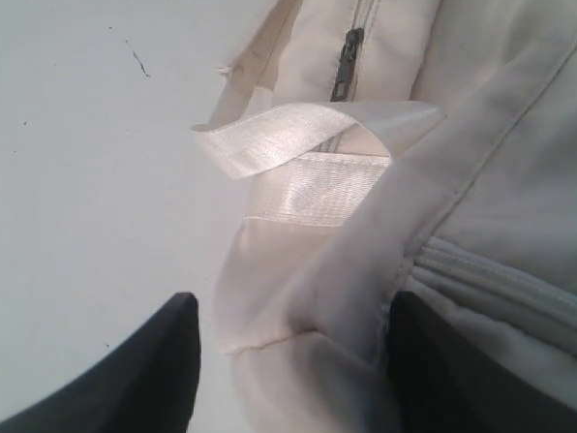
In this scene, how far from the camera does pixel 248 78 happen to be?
333 mm

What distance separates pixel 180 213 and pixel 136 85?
0.113m

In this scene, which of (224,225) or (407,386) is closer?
(407,386)

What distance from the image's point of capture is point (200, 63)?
34.9cm

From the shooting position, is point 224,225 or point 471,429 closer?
point 471,429

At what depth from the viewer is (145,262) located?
32.0 cm

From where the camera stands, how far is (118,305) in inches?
12.47

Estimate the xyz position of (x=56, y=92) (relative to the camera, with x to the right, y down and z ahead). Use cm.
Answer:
(-18.6, -10.0, 38.3)

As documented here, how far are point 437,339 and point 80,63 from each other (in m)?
0.380

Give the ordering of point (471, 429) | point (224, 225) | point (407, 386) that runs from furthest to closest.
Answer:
point (224, 225) > point (407, 386) > point (471, 429)

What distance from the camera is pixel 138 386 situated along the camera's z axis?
0.258 ft

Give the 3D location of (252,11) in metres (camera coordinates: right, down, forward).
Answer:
(-0.027, -0.151, 0.348)

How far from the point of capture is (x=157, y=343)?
91 millimetres

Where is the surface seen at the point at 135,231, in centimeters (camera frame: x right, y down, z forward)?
(-10.5, 1.0, 32.8)

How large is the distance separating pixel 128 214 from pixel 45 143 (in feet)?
0.339

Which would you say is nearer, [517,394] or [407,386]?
[517,394]

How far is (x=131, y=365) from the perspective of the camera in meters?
0.084

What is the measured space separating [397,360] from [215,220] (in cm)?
21.7

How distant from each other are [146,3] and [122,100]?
8.5cm

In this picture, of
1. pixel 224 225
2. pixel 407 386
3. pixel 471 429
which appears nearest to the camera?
pixel 471 429

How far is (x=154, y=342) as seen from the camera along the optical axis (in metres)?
0.091

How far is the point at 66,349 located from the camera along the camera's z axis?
1.047ft

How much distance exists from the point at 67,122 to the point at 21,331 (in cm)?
15.7
